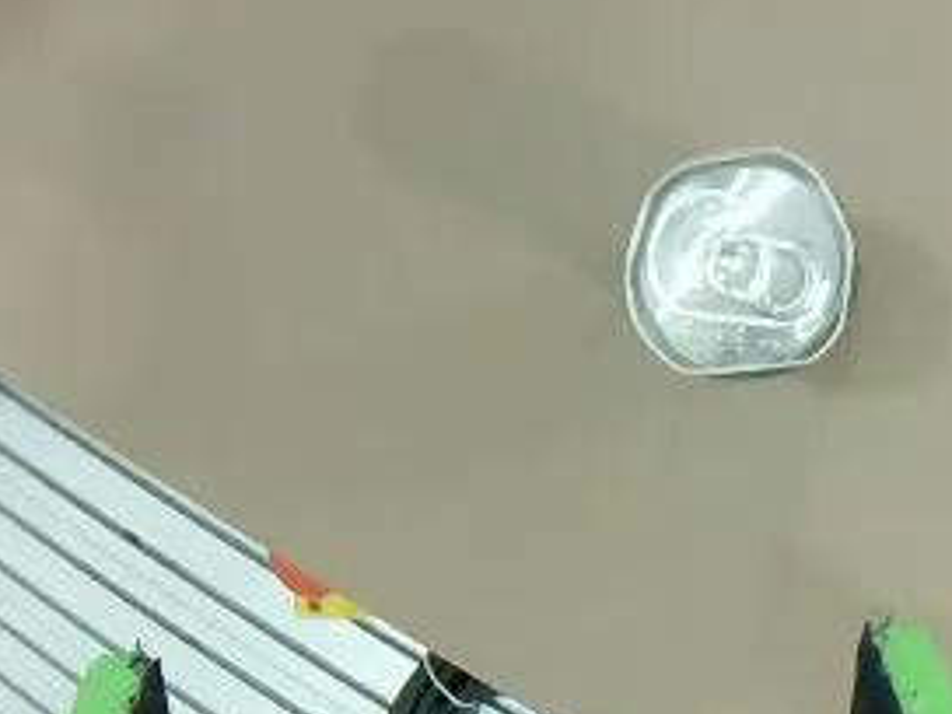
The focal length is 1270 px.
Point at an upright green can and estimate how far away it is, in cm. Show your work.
Position in the image: (743, 257)
Endpoints: (624, 264), (855, 264)
Size in the image = 855 - 624 = 231 px
True size ≈ 4.9 cm
Distance = focal length * true size / size in the image = 1270 * 4.9 / 231 = 26.9 cm
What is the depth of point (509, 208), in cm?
41.0
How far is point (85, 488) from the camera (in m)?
0.596
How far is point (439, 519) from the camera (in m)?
0.416
